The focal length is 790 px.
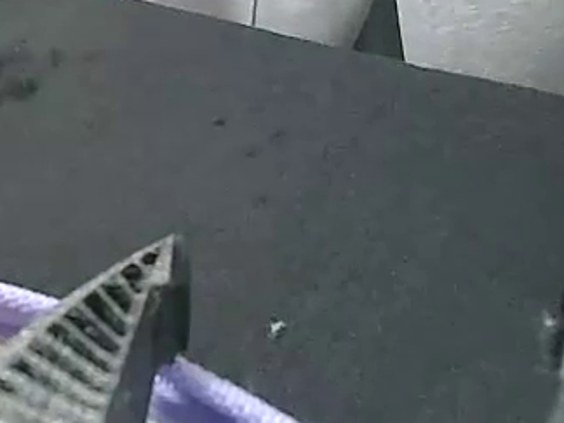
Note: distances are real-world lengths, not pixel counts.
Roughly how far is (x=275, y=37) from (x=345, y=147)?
107mm

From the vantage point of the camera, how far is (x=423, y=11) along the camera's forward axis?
0.56 meters

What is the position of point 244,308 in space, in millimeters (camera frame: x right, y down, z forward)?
(-17, 44, 368)

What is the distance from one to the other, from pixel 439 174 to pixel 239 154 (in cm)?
10.8

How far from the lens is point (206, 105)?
1.502 feet

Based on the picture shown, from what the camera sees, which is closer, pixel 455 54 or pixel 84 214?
pixel 84 214

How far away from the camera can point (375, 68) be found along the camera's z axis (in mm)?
446

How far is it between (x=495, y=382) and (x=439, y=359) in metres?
0.02

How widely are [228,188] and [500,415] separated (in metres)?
0.17

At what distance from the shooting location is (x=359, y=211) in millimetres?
388

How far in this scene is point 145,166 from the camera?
0.44m

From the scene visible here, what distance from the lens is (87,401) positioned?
9.7 cm

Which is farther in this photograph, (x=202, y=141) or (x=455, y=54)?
(x=455, y=54)

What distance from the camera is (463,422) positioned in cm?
31.8

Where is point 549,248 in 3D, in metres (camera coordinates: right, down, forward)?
(0.115, 0.015, 0.354)

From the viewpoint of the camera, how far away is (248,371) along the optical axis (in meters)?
0.35

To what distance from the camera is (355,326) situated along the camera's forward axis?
35.1 centimetres

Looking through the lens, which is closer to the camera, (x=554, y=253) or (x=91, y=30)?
(x=554, y=253)

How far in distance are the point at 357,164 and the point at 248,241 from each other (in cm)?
6.9

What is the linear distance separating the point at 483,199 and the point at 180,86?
197mm

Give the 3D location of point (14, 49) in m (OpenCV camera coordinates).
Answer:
(-0.188, -0.113, 0.537)
